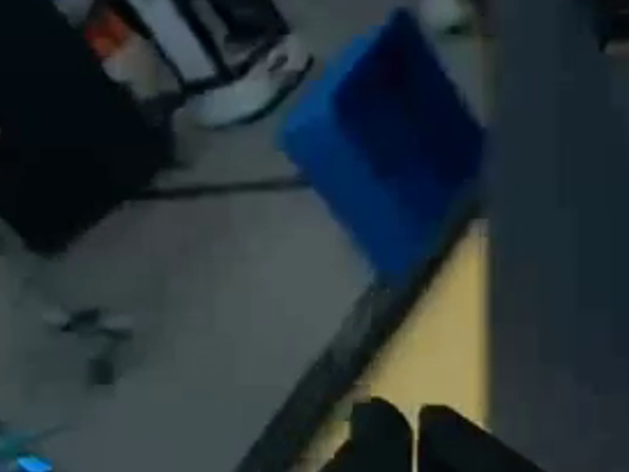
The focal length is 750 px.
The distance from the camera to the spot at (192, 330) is 2.45 metres.
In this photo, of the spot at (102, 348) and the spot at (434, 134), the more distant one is the spot at (102, 348).
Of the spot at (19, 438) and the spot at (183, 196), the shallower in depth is the spot at (19, 438).
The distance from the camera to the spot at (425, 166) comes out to 1.81 metres.
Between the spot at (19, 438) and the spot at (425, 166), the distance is 1.47 metres.
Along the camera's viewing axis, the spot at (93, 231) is 3.77 metres out.
